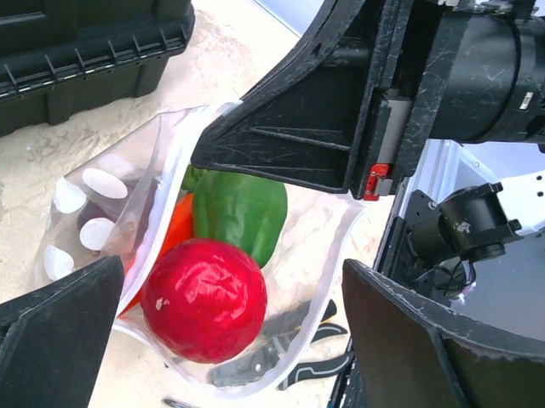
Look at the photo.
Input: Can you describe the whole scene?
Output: An open, translucent bag sits on a pale, mottled surface, with a shiny red fruit, a green pepper and something orange inside it, and black gripper fingers reach in around it. A black plastic container is at the top left, and a tool with black and grey handles lies near the bottom of the bag. On the right are black and white robot parts and a light grey-blue surface.
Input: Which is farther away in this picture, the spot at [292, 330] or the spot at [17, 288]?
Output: spot at [292, 330]
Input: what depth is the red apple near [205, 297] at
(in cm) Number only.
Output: 18.7
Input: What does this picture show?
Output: A wrist-camera view of black gripper fingers around an open, see-through bag that holds a shiny red fruit, a green pepper and other items on a pale surface.
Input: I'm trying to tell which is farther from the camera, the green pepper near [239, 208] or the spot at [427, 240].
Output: spot at [427, 240]
